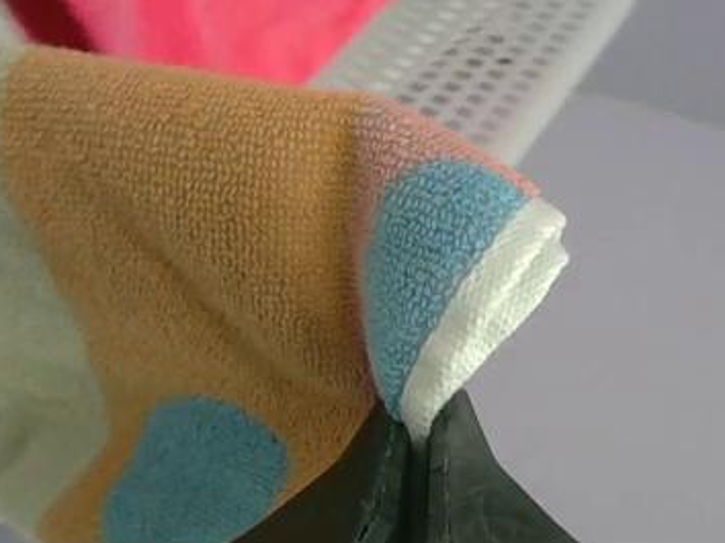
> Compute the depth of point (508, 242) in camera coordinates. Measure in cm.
11.6 cm
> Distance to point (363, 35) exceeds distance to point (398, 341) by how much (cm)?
26.5 cm
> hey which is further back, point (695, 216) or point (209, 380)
point (695, 216)
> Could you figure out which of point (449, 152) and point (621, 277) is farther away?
point (621, 277)
